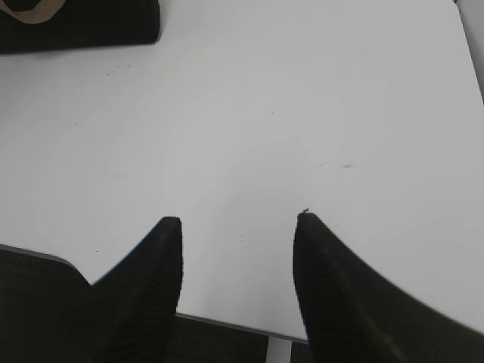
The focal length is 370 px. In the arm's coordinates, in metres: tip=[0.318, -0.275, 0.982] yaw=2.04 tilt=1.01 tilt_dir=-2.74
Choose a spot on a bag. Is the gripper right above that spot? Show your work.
Bag: at (84, 26)
Spot straight below the gripper: (209, 344)
Gap right in the image: about -0.156 m
Gap up in the image: about 0.332 m
Image right, in the arm's axes = (cos(yaw), sin(yaw)) = (cos(2.04), sin(2.04)) = (-0.452, 0.892)
Image up, in the arm's axes = (-sin(yaw), cos(yaw)) = (-0.892, -0.452)
Move = gap right * image right + gap up * image up = -0.156 * (-0.452, 0.892) + 0.332 * (-0.892, -0.452) = (-0.226, -0.289) m
New position = tip + move = (0.318, -0.275) + (-0.226, -0.289) = (0.092, -0.564) m
Length of the move = sqrt((-0.226)^2 + (-0.289)^2) = 0.367 m
Lined up (within 0.02 m)? 0.367 >= 0.02, so no
